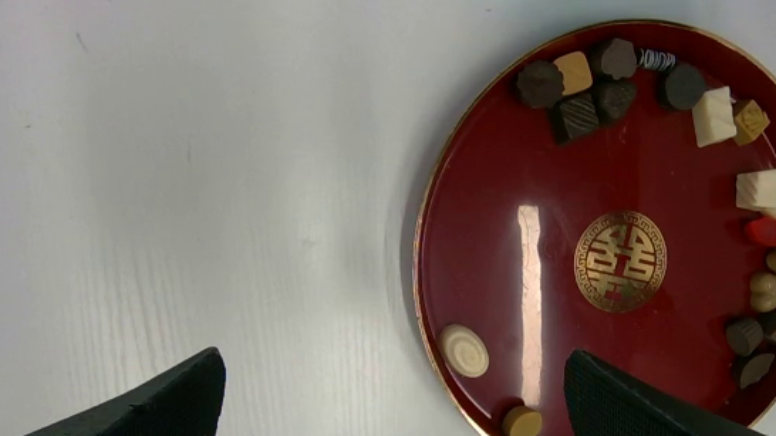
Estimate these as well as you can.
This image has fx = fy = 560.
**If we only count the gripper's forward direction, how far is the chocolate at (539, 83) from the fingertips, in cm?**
Close to 23.0 centimetres.

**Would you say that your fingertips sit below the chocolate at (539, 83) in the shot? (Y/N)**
Y.

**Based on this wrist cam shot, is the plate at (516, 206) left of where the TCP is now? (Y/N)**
N.

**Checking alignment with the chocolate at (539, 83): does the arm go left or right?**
That's right.

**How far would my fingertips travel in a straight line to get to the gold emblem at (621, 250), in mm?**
Around 280 millimetres to the gold emblem at (621, 250).

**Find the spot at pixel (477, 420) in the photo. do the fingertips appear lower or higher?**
The fingertips are higher in the photo.

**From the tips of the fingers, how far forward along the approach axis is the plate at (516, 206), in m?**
Roughly 0.193 metres.

